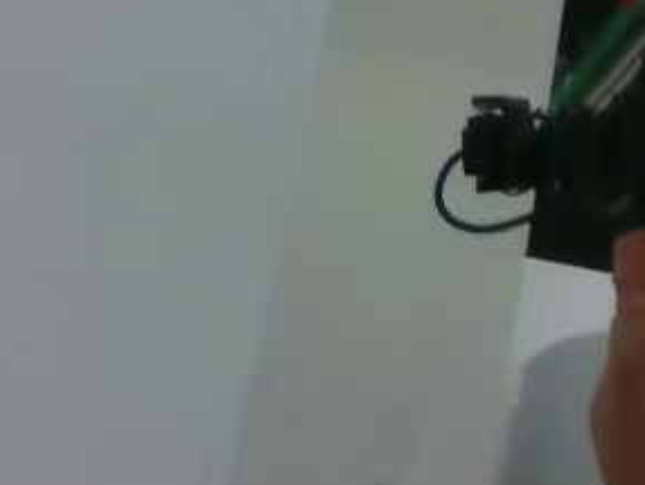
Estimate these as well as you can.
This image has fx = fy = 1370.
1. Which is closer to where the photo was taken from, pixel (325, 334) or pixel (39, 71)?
Pixel (39, 71) is closer to the camera.
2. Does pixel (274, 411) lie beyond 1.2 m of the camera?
Yes.
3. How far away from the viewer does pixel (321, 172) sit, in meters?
2.00 m from the camera.
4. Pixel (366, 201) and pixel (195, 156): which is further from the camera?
pixel (366, 201)
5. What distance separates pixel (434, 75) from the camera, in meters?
Pixel (434, 75) sits about 2.11 m away.
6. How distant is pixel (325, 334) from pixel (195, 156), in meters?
It comes to 1.10 m.
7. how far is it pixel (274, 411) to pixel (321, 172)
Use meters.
approx 0.36 m
